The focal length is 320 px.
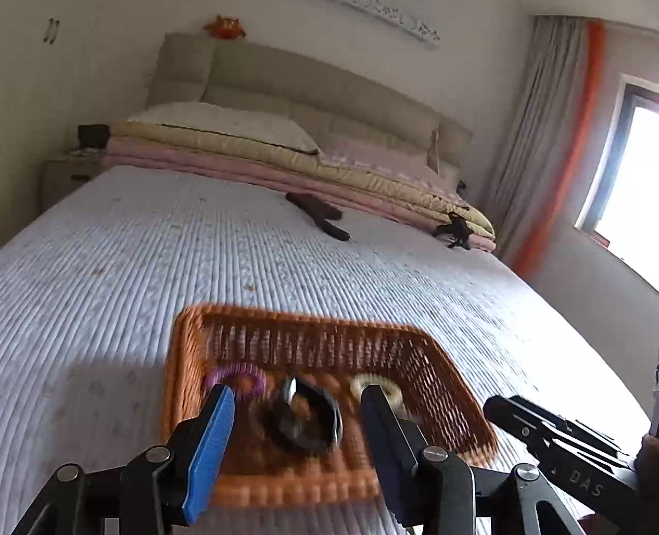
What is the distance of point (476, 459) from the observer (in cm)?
21.7

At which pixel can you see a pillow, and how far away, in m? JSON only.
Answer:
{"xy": [224, 124], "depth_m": 1.028}

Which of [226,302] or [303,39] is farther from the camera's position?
[303,39]

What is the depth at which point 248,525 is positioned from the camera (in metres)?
0.17

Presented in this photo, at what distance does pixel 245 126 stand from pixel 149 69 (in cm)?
91.0

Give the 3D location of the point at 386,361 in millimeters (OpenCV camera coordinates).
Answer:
(68, 109, 362)

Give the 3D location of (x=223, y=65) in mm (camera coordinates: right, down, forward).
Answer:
(-493, -1032, 1314)

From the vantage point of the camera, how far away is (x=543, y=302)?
1145 mm

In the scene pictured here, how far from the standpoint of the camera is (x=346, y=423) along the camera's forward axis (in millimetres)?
271

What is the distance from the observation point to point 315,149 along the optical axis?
3.738 feet

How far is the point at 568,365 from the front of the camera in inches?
25.54

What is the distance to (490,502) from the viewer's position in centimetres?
6.1

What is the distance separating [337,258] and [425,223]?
0.78 metres

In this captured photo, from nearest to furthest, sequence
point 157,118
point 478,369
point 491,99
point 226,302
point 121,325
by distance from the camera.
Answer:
point 121,325 < point 226,302 < point 478,369 < point 157,118 < point 491,99

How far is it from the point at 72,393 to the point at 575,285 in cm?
218.0

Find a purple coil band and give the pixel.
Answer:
(235, 369)

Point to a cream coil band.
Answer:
(386, 384)

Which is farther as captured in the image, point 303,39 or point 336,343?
point 303,39

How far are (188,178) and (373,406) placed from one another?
0.97 m

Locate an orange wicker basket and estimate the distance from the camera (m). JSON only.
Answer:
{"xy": [255, 488], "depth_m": 0.146}

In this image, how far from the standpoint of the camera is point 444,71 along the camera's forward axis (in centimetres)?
171.5
